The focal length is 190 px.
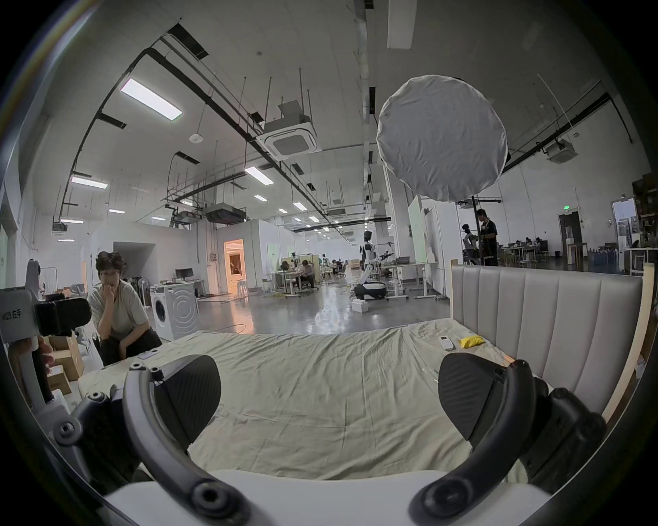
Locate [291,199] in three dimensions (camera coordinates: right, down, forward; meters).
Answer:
(-1.653, -2.807, 8.108)

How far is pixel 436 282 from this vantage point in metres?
3.689

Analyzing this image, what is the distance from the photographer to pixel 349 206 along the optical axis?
8.231 meters

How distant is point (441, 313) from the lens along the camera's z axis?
8.204 ft

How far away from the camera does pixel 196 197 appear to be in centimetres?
672.0

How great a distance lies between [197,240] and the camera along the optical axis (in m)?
7.034

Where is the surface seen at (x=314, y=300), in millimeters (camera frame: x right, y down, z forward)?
(-391, 953, 4942)

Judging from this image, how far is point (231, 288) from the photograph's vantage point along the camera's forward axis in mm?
7341

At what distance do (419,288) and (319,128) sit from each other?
5620 millimetres

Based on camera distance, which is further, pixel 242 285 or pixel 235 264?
pixel 235 264

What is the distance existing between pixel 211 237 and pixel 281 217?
319.3cm

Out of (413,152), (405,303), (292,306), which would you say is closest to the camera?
(413,152)

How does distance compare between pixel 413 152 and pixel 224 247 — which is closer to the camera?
pixel 413 152

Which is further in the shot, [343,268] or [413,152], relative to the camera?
[343,268]

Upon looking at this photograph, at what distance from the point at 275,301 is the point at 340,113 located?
5800mm

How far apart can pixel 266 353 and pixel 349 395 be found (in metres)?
0.562

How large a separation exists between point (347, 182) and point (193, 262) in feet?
25.319

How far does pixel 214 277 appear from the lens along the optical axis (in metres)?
7.079

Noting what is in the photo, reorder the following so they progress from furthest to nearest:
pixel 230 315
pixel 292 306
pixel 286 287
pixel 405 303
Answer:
pixel 286 287, pixel 292 306, pixel 230 315, pixel 405 303

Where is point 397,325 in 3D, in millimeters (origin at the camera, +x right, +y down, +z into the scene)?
(900, 815, 2375)

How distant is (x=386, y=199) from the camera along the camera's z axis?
740.1cm

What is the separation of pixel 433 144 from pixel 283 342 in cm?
149.4

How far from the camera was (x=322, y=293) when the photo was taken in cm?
587.6
